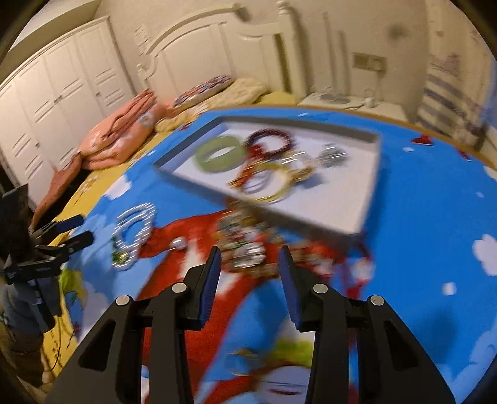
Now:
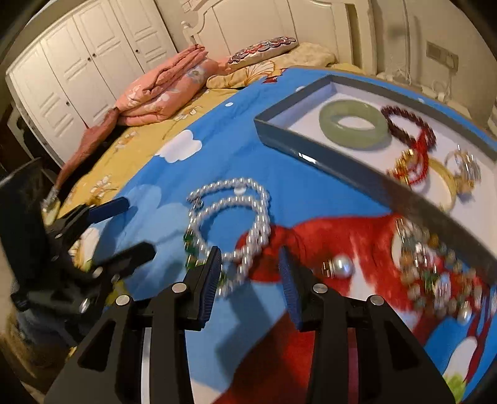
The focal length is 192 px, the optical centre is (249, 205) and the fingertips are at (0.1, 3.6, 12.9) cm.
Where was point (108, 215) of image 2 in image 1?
[70, 227]
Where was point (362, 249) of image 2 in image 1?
[197, 233]
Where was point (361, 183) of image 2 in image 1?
[208, 195]
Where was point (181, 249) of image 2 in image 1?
[111, 247]
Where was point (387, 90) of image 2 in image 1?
[262, 118]
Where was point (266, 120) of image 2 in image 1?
[160, 165]
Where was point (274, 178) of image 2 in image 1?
[162, 201]
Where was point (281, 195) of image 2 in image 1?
[163, 209]
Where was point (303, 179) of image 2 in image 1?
[177, 198]
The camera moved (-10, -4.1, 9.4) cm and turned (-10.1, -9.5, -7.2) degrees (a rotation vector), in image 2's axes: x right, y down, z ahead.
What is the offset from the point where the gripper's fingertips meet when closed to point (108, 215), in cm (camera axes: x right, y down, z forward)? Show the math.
Same point in image 1: (70, 227)
Lens distortion: too large to triangulate
Estimated depth ≈ 18.1 cm
Right of the camera ≈ -16.7 cm
Down from the camera ≈ 1.1 cm
Offset = (right, down, depth) - fingertips = (-16.7, 1.1, 18.1) - (0.1, 3.6, 12.9) = (-16.8, -2.5, 5.2) cm
Would closing now pinch that exact spot? no
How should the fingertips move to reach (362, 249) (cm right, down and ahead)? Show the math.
Same point in image 1: (197, 233)
Lens distortion: too large to triangulate
Estimated depth ≈ 11.3 cm
Right of the camera ≈ 7.7 cm
Down from the camera ≈ 3.0 cm
Offset = (right, down, depth) - fingertips = (7.7, 3.0, 11.3) - (0.1, 3.6, 12.9) = (7.6, -0.6, -1.6) cm
Would closing now pinch that exact spot? no
